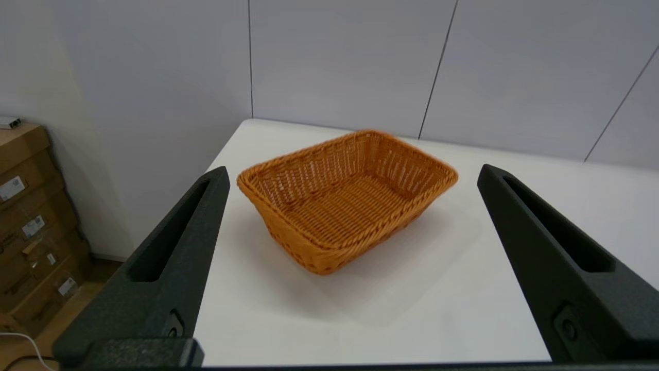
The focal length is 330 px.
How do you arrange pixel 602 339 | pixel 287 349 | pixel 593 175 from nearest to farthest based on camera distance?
pixel 602 339 → pixel 287 349 → pixel 593 175

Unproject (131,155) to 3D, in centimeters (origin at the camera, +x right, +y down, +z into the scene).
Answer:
(-56.0, -9.4, 90.8)

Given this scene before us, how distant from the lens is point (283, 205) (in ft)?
1.66

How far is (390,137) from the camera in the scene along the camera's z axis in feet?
1.92

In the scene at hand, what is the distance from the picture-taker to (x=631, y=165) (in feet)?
2.65

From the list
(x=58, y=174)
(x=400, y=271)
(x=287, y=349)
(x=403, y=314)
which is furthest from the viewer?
(x=58, y=174)

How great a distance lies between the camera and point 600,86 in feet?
2.31

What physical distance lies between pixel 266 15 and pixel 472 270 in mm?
609

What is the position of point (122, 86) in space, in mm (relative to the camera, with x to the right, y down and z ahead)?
(-511, -248, 792)

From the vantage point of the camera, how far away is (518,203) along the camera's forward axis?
0.327ft

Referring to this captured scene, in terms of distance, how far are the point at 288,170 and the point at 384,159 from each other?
196 millimetres

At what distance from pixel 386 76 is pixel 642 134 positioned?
24.04 inches

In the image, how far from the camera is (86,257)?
45.17 inches

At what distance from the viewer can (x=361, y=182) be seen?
0.61 metres

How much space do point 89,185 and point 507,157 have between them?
1168 mm

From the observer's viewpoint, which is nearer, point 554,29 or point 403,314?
point 403,314

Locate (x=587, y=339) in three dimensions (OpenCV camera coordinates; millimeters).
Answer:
(55, 33, 72)

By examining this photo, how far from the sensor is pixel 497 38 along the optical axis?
2.187ft

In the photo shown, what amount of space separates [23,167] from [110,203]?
225mm

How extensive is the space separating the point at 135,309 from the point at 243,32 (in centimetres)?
73.7

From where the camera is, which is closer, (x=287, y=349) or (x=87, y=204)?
(x=287, y=349)

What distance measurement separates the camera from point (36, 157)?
0.89 metres

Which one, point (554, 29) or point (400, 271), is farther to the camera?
point (554, 29)
